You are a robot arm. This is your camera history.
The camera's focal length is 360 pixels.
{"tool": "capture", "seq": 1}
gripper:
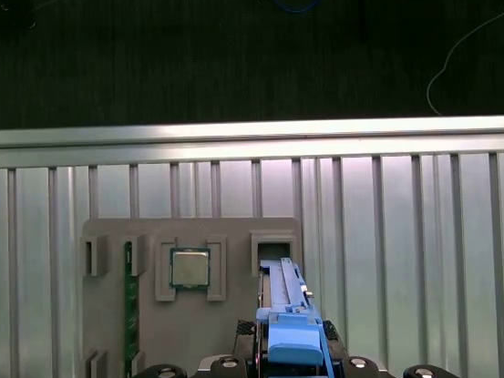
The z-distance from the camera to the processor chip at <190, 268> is 33.1 centimetres.
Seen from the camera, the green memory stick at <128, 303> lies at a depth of 32.4 centimetres.
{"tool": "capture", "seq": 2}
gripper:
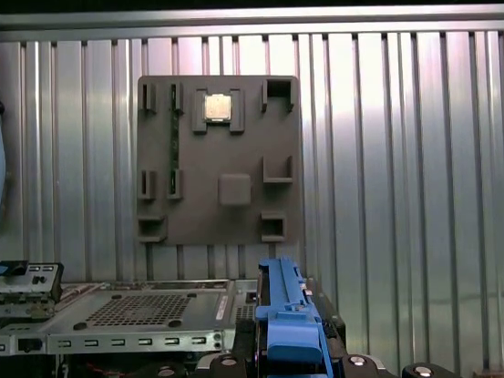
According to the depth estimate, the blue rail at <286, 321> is 13.2 centimetres from the camera.
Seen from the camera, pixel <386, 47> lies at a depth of 47.2 centimetres.
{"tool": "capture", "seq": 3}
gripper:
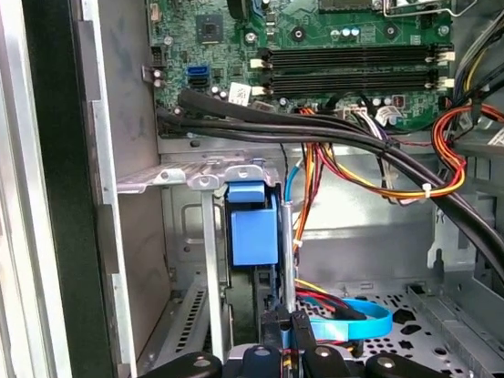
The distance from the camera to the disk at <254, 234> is 17.0 centimetres.
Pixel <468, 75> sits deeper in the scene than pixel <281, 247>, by 10.0 centimetres.
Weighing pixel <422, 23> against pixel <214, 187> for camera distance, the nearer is pixel <214, 187>.
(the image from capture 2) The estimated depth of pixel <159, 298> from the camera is 38.5 centimetres.
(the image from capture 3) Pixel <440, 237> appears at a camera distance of 27.0 centimetres.
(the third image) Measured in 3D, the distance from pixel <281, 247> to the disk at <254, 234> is 2.1 centimetres.
